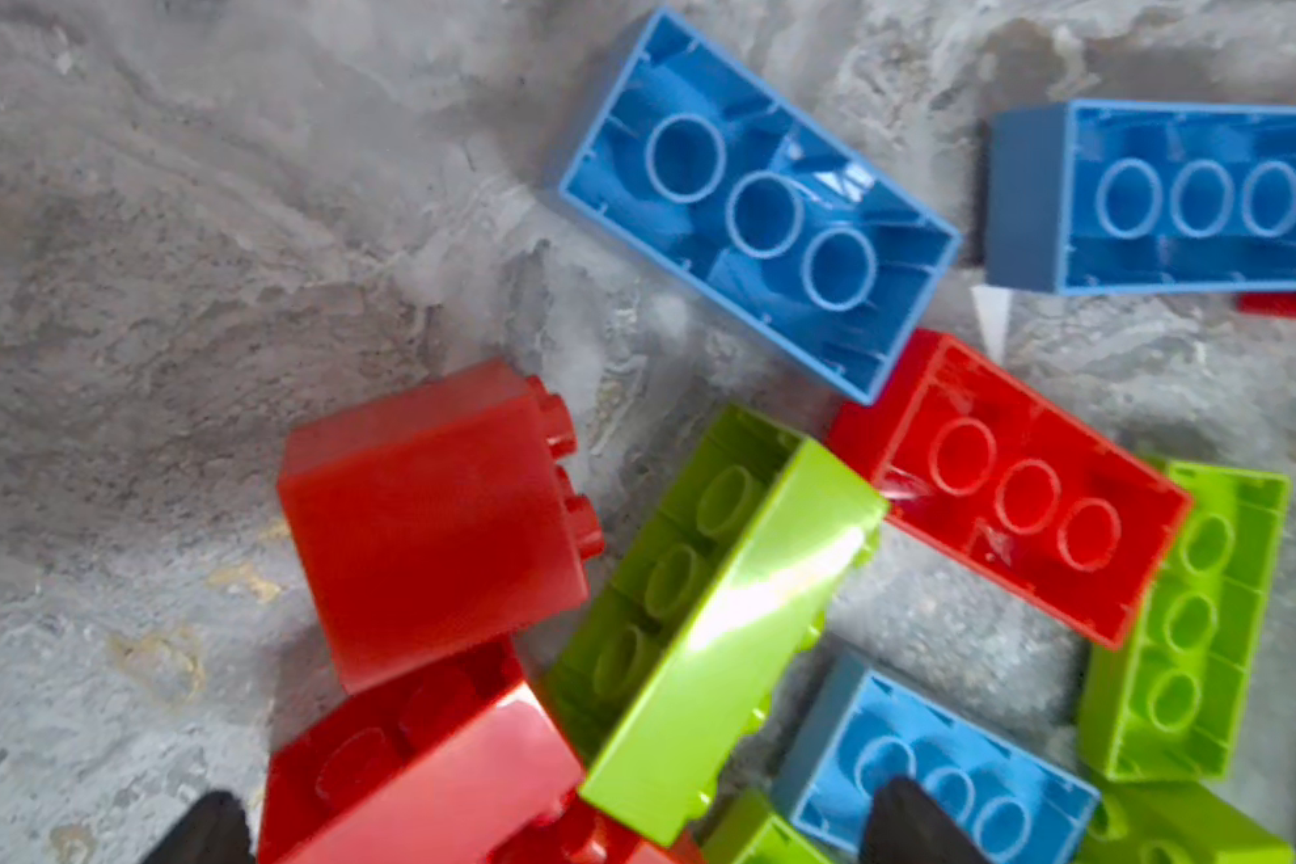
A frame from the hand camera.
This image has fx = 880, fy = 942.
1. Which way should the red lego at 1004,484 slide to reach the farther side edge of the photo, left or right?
left
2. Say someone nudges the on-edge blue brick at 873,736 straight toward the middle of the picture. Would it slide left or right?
left
